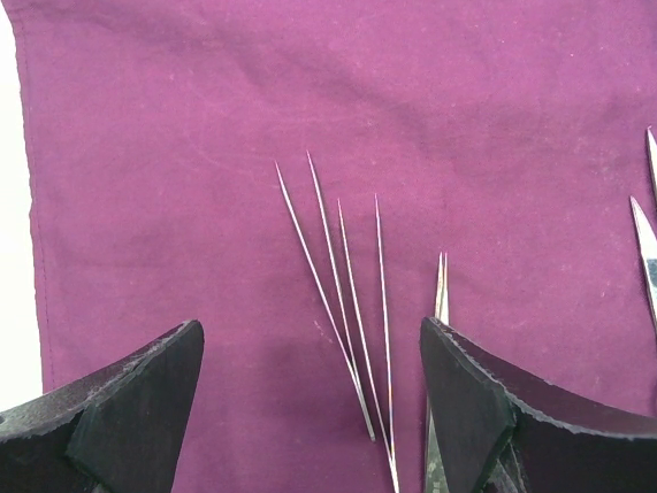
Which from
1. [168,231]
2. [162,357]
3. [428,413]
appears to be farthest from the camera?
[168,231]

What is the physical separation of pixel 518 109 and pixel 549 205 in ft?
0.153

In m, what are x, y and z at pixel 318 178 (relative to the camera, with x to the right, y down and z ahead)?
(-0.005, -0.031, 0.209)

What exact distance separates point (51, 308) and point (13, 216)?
0.051 meters

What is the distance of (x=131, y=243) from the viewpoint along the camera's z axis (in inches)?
8.27

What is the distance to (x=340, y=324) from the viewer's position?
0.199 m

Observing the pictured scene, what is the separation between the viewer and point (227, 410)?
0.647ft

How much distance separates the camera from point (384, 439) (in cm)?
19.0

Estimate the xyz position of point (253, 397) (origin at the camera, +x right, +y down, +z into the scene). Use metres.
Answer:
(-0.033, 0.067, 0.197)

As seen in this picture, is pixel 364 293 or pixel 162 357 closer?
pixel 162 357

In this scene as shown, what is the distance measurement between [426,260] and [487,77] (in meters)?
0.091

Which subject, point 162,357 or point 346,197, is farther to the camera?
point 346,197

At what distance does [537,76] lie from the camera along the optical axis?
0.680ft

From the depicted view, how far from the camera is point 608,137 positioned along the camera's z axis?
20.2 cm

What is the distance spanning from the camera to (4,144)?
0.734 feet

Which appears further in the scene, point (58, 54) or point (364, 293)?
point (58, 54)

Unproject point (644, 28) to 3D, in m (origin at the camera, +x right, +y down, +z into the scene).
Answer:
(0.149, -0.103, 0.208)

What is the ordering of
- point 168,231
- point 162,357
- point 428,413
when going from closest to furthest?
1. point 162,357
2. point 428,413
3. point 168,231

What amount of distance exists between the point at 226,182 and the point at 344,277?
0.234ft

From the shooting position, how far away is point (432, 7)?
215 mm

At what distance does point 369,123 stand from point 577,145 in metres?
0.096

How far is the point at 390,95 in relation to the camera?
0.210 meters

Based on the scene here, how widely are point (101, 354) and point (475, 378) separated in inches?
6.87
